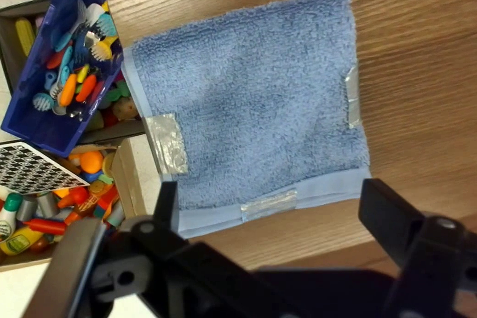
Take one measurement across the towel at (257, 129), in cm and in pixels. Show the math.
Physical size ≈ 13.7 cm
Opposite edges: (230, 11), (273, 195)
Apparent size = √((273 - 230)² + (195 - 11)²) = 189 px
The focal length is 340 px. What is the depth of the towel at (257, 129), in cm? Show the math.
Depth = focal length × physical size / apparent size = 340 × 13.7 / 189 = 24.6 cm
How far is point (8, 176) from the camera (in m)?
0.76
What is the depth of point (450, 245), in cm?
9.7
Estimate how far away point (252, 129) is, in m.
0.24
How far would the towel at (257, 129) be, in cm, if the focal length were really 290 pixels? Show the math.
Depth = focal length × physical size / apparent size = 290 × 13.7 / 189 = 21.0 cm
